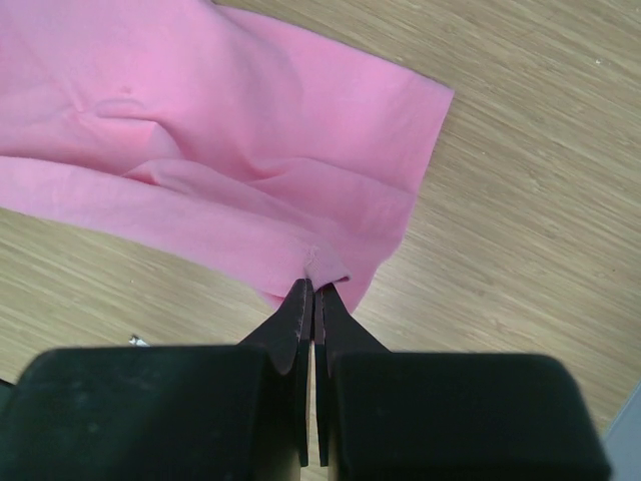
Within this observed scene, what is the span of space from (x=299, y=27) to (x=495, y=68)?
163mm

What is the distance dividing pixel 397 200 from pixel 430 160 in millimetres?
44

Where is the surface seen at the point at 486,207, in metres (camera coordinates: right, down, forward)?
(0.142, -0.028, 0.338)

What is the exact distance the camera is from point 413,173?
0.333 metres

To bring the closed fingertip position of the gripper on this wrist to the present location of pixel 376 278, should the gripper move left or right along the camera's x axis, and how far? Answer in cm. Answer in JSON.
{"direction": "right", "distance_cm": 5.1}

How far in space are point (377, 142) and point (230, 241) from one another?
14.5 cm

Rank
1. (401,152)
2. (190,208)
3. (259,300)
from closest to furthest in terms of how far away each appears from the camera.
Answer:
1. (190,208)
2. (401,152)
3. (259,300)

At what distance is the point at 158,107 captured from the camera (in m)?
0.322

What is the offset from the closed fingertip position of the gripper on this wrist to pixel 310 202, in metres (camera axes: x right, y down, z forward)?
(-0.007, -0.050, 0.190)

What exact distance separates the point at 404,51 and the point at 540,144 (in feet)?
0.456

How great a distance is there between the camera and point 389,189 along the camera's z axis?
0.335m

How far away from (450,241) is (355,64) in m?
0.169

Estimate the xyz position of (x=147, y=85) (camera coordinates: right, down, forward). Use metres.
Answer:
(-0.143, -0.127, 0.320)

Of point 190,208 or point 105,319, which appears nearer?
point 190,208

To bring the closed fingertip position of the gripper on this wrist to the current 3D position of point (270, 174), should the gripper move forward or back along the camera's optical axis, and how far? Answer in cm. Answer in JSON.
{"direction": "forward", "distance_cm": 18.6}

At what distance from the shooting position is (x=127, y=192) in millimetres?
309

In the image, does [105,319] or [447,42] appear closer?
[447,42]

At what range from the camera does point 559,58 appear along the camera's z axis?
1.040 feet

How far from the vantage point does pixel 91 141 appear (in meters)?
0.326

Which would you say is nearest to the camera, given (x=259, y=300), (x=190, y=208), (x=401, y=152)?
(x=190, y=208)

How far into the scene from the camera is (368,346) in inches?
3.32

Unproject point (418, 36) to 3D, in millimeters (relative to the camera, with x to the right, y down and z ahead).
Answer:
(78, -165, 316)

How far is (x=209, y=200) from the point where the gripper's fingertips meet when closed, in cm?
19.4

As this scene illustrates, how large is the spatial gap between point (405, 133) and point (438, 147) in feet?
0.101

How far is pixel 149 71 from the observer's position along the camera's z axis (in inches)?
12.49

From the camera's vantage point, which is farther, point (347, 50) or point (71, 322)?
point (71, 322)

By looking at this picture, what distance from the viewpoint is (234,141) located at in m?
0.330
